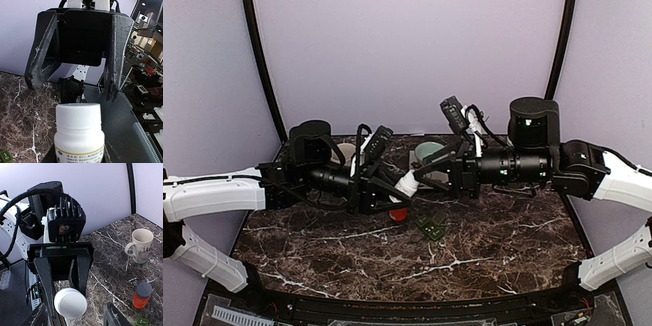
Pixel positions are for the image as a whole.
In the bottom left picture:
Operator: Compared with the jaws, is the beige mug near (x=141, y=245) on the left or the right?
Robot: Right.
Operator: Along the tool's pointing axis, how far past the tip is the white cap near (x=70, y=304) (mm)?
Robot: About 9 mm.
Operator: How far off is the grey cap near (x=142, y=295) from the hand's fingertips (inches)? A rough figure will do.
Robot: About 12 in.
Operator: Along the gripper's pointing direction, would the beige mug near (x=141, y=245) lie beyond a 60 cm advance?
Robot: No.
